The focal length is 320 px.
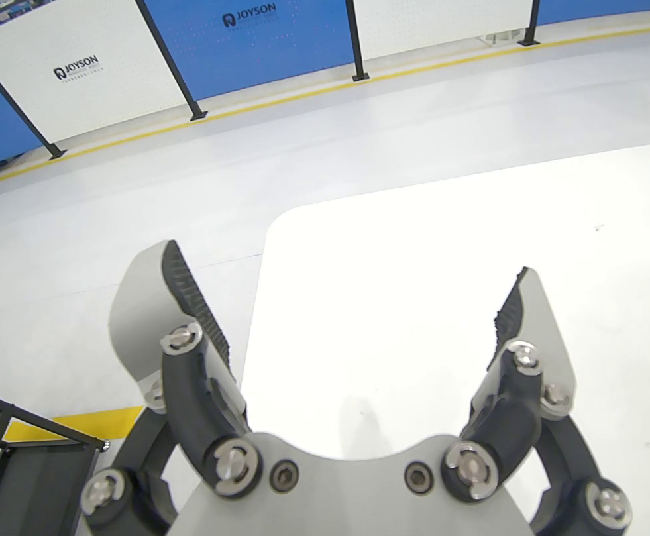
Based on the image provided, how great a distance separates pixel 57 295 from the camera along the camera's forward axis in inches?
65.79

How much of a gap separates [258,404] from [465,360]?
18.2 cm

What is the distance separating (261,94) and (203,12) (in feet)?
2.21

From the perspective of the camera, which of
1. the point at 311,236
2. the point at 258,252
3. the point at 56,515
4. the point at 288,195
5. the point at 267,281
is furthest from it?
the point at 288,195

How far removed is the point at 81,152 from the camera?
9.587 ft

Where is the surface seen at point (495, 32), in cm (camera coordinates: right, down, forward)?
(136.4, -189.2, 230.7)

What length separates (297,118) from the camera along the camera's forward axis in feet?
7.64

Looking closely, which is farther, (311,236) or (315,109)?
(315,109)

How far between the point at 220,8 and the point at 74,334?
7.579ft

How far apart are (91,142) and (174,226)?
73.31 inches

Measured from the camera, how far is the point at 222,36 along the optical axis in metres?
2.33

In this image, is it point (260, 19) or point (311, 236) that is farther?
point (260, 19)

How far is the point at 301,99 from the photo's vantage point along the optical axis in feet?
8.48

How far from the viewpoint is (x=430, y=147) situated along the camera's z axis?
5.548 ft

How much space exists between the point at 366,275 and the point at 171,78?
9.669 ft

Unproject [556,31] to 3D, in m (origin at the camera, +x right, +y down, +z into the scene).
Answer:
(1.899, -1.956, 2.291)

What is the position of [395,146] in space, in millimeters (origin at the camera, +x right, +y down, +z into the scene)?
(407, -698, 1775)

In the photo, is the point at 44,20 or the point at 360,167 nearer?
the point at 360,167

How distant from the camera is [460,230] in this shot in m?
0.35

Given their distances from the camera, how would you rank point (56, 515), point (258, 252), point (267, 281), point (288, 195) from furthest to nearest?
point (288, 195)
point (258, 252)
point (56, 515)
point (267, 281)

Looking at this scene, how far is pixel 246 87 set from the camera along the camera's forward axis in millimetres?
2609

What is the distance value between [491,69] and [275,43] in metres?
1.65

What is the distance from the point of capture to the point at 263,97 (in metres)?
2.68
